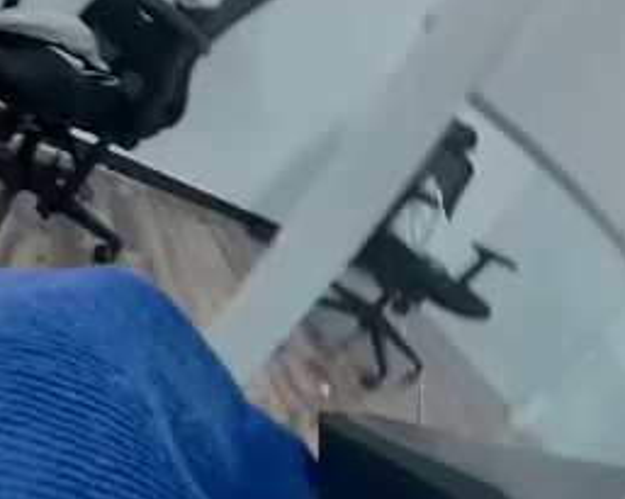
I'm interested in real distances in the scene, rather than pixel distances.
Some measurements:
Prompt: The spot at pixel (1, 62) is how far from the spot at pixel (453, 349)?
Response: Best guess: 281 cm.

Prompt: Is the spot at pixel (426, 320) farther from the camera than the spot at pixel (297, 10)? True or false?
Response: True.

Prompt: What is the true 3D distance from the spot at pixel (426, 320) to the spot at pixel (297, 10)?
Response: Just about 227 cm.

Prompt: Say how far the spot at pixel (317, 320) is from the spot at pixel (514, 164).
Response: Looks like 211 cm.

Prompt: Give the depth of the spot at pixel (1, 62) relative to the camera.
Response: Close to 40 cm.

